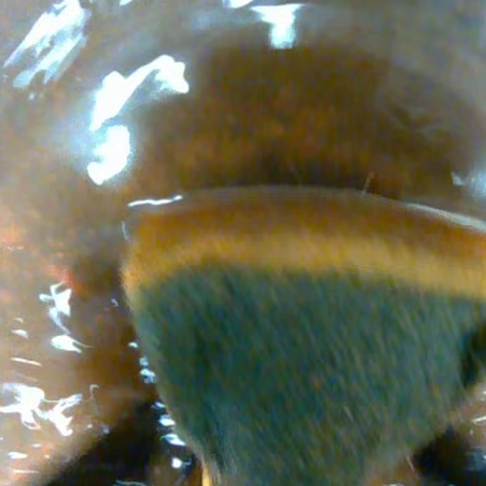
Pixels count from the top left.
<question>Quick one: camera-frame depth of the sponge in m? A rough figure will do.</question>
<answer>0.06 metres.</answer>
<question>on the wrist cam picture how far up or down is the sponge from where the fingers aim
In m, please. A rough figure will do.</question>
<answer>Up by 0.04 metres.</answer>
